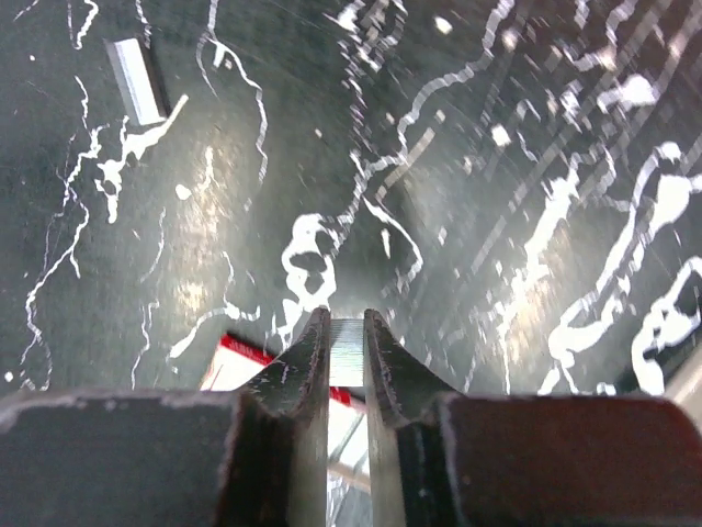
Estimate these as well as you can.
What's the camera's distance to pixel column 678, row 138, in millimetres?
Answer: 177 mm
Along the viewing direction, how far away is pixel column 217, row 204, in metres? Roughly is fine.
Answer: 0.19 m
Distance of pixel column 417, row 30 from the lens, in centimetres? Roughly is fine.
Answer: 17 cm
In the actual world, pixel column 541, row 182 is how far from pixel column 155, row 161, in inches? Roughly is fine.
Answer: 6 in
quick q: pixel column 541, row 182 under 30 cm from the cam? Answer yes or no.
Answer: Yes
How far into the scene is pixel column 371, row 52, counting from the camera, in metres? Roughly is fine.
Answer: 0.17 m
